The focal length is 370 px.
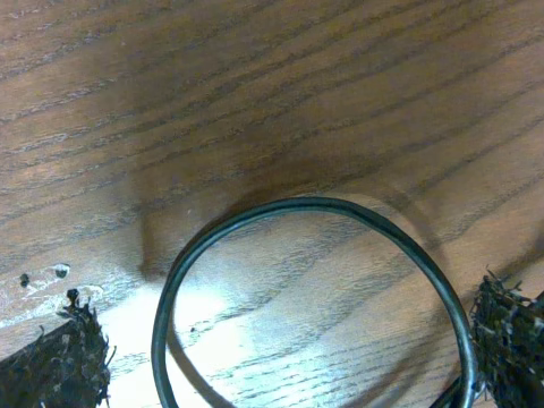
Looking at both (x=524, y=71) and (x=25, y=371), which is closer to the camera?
(x=25, y=371)

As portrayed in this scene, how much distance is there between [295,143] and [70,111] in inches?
2.68

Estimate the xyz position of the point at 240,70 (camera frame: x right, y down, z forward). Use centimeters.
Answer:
(-0.9, -4.0, 11.0)

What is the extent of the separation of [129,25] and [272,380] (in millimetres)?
124

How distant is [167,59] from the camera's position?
4.28 inches

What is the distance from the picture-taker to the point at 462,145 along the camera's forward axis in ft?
0.384

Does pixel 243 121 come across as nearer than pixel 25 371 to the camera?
No

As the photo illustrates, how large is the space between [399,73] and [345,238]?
0.179 ft

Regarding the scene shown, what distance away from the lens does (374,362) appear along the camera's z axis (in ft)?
0.428

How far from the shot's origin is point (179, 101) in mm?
111

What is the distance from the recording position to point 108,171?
0.114 metres

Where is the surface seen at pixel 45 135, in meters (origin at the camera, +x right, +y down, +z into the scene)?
(-0.068, -0.021, 0.111)

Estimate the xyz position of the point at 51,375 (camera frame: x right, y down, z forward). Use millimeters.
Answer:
(-46, 36, 77)

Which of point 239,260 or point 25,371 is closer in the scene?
point 25,371

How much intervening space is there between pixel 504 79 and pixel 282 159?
0.244 ft

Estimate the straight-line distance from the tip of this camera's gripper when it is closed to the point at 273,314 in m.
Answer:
0.031

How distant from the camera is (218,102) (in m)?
0.112

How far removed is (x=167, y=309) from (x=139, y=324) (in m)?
0.012

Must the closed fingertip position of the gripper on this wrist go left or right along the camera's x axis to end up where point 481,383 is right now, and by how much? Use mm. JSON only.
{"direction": "right", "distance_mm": 46}

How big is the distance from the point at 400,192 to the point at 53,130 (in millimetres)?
110

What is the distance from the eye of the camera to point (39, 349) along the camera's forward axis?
0.075 metres

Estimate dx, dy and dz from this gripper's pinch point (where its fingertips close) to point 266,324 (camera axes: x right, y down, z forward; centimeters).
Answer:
(-0.3, 0.7, 3.1)

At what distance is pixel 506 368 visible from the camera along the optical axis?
0.238ft

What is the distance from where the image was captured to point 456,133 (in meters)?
0.116

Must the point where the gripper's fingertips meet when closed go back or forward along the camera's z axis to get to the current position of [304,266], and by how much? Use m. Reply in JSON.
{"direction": "forward", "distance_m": 0.028}
